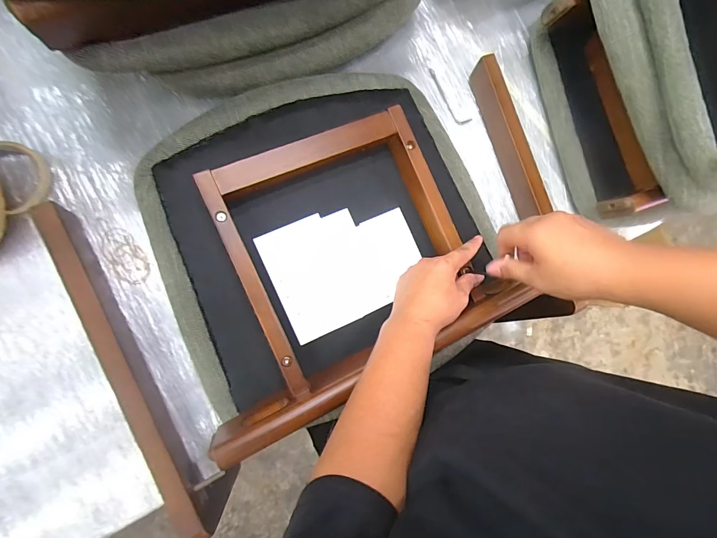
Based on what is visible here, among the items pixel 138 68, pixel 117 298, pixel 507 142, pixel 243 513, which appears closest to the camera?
pixel 138 68

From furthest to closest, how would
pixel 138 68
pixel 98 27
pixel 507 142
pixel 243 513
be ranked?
pixel 243 513 > pixel 507 142 > pixel 138 68 > pixel 98 27

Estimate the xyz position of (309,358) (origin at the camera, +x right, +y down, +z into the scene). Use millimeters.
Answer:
(-66, 121, 476)

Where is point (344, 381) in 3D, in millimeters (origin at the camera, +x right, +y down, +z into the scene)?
(-17, 137, 431)

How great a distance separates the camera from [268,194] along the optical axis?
47.3cm

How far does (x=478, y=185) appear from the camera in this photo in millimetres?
614

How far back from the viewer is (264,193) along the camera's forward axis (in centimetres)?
46.9

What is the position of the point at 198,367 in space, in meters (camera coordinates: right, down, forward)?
(-0.208, 0.129, 0.461)

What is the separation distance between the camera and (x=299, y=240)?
49.7 centimetres

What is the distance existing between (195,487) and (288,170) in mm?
424

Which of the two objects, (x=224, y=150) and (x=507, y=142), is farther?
(x=507, y=142)

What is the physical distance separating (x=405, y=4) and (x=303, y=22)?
202mm

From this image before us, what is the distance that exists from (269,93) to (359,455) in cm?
45.8

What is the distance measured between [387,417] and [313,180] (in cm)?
32.2

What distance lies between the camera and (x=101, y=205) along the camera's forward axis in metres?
0.473

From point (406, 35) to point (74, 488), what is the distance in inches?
33.06

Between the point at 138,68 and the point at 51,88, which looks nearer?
the point at 138,68

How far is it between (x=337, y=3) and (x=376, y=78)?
0.108 metres

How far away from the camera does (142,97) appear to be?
50.9cm

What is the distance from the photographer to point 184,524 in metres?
0.434

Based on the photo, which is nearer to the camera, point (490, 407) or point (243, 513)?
point (490, 407)

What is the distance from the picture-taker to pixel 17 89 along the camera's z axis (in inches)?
18.64

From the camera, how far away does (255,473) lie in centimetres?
123.4
